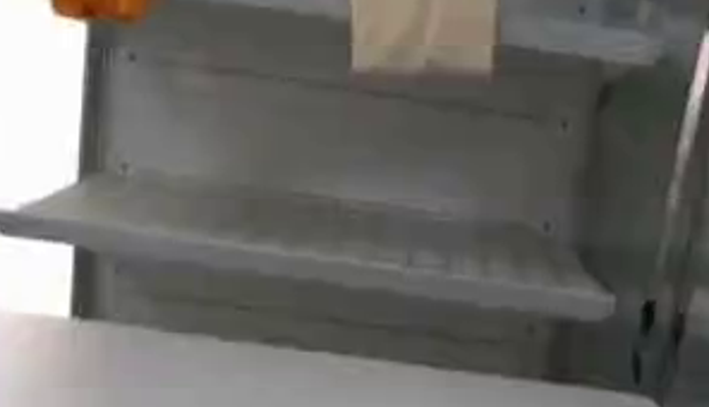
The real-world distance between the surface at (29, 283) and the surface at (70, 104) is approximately 0.42 m.
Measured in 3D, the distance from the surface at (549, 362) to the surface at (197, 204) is 0.72 m.
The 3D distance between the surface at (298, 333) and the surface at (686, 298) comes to 0.78 m.
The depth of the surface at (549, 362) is 1.49 m.
